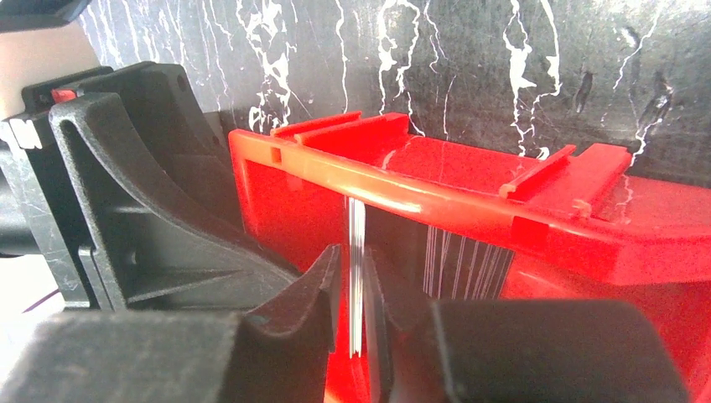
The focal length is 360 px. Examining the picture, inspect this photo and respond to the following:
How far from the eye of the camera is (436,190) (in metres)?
0.10

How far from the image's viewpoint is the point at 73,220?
0.437 ft

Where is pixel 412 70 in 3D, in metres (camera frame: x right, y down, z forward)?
(0.027, -0.064, 0.171)

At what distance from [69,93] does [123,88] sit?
0.03m

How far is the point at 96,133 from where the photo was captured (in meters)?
0.11

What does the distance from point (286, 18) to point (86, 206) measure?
0.16 metres

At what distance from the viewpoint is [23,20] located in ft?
0.40

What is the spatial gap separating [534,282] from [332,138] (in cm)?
10.9

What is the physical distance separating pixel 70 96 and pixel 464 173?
13.7cm

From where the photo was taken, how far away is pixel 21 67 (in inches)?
4.68

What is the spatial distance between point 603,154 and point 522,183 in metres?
0.05

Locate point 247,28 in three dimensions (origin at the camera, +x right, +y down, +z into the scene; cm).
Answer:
(-7.5, -12.1, 24.9)

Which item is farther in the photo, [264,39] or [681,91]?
[264,39]

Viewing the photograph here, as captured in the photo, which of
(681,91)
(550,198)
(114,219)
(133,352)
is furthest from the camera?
(114,219)

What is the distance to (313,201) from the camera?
0.17 meters

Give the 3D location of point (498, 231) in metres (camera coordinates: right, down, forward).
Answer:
(0.033, 0.006, 0.084)

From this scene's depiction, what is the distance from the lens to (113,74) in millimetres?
142

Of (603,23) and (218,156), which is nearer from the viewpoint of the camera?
(603,23)

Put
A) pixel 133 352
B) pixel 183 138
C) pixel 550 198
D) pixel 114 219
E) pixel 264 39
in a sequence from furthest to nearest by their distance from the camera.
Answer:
pixel 264 39 > pixel 183 138 > pixel 114 219 > pixel 550 198 > pixel 133 352

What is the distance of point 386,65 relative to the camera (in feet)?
0.59

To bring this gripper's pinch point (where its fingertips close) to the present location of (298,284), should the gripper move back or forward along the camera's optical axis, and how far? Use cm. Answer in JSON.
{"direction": "back", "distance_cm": 5.0}

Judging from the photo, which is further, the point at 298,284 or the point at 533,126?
the point at 533,126

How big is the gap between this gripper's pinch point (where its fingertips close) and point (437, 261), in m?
0.06

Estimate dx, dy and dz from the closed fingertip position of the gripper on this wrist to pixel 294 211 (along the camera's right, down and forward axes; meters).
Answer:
(-0.027, -0.016, 0.023)

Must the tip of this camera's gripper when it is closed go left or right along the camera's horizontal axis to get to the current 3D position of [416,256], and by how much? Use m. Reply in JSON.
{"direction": "right", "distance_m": 0.034}

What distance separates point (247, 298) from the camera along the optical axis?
0.17m

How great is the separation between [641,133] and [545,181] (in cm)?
4.9
